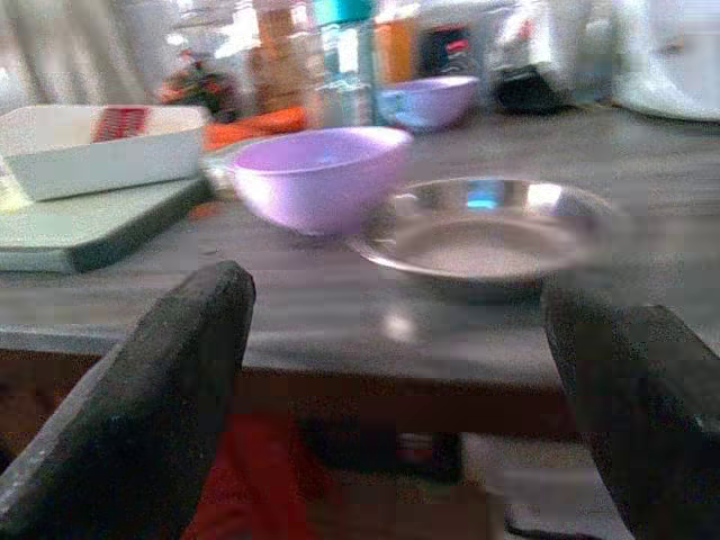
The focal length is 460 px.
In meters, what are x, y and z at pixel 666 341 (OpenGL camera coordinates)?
(0.047, -0.012, -0.068)

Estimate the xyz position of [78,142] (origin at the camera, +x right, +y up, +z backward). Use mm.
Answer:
(-325, 141, -522)

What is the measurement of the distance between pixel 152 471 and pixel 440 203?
275mm

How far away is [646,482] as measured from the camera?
2.66 inches

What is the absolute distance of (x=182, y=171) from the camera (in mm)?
487

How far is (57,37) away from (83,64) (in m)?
0.06

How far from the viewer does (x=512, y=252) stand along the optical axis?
277 mm

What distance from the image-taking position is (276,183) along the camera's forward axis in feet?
0.96

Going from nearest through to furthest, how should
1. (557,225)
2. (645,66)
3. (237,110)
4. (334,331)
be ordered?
(334,331) → (557,225) → (645,66) → (237,110)

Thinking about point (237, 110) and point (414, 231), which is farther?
point (237, 110)

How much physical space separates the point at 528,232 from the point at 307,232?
0.15 m

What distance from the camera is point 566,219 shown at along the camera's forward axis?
27.7 cm

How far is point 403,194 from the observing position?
0.31 m

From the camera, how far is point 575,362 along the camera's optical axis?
0.09 metres

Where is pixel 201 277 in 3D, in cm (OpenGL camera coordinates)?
(-3.0, -0.2, -8.6)

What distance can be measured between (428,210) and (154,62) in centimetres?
88.5

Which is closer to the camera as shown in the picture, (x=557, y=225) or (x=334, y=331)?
(x=334, y=331)

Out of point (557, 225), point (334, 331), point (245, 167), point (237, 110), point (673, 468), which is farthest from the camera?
point (237, 110)

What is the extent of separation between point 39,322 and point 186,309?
0.872 ft

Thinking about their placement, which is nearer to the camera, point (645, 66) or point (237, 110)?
point (645, 66)

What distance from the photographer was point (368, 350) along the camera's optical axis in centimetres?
21.8

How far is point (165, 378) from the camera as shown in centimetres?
6.2
